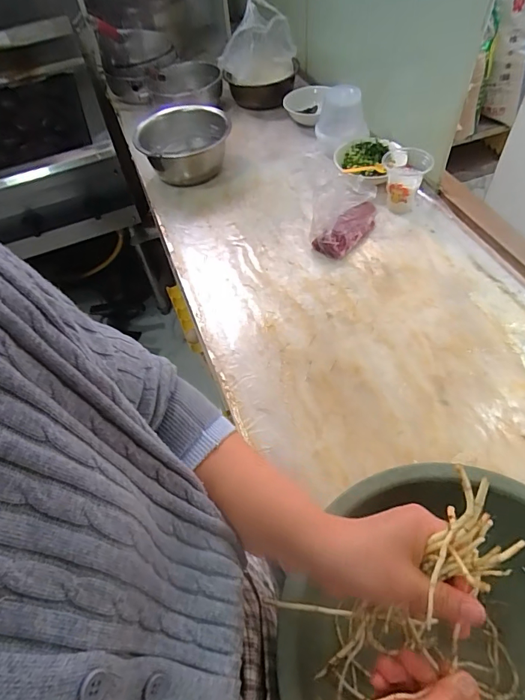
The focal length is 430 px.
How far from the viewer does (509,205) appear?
53.31 inches

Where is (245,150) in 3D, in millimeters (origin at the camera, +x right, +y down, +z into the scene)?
(-40, -465, 998)

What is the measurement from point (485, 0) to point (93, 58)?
1.386m

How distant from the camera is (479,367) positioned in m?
0.622

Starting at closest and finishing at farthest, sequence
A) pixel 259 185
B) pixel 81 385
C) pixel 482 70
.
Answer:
pixel 81 385 → pixel 259 185 → pixel 482 70

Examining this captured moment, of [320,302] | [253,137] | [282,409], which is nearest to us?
[282,409]

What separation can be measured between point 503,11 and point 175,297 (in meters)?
1.482

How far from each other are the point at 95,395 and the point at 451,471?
13.45 inches

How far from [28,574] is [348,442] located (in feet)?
1.453

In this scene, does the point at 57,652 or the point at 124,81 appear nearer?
the point at 57,652

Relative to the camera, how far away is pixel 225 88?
1143mm

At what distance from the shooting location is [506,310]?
67.1 centimetres

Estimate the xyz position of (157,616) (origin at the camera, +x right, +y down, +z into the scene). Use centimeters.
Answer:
(-6.3, 16.1, 25.9)

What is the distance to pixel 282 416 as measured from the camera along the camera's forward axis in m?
0.604

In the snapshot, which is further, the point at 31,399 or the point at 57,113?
the point at 57,113

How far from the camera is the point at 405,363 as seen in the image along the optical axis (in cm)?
63.3

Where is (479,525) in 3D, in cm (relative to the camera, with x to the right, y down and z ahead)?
(14.9, 12.1, 29.5)

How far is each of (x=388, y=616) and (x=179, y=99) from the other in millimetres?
1138

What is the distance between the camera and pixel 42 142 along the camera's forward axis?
1193 mm

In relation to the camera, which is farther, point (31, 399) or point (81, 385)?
point (81, 385)

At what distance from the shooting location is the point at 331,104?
3.066 feet

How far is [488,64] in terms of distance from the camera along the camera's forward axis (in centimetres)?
152.6

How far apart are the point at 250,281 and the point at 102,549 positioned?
1.917ft
